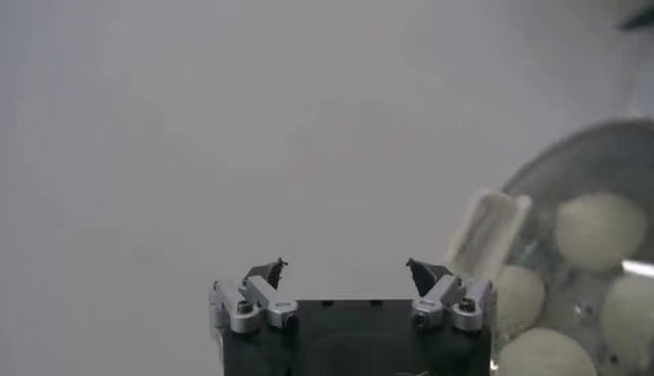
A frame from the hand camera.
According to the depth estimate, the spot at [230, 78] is 58.8 centimetres from the camera.
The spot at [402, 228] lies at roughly 61.4 centimetres from the camera.
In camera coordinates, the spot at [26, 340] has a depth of 52.6 centimetres.
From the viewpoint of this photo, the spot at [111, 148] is 56.6 centimetres away.
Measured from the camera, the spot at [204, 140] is 58.1 centimetres away.
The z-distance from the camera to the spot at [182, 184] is 57.4 centimetres.
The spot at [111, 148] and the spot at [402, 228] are 52.3 centimetres apart.
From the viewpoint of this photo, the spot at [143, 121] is 57.1 centimetres away.
